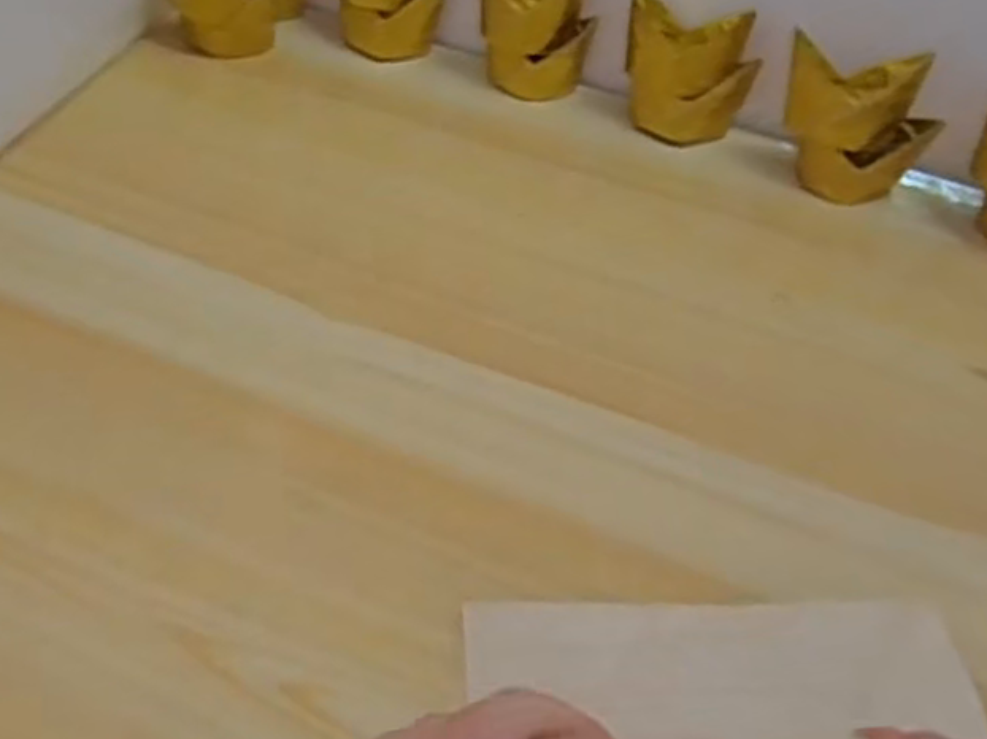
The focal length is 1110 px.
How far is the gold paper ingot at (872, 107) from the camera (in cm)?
50.1
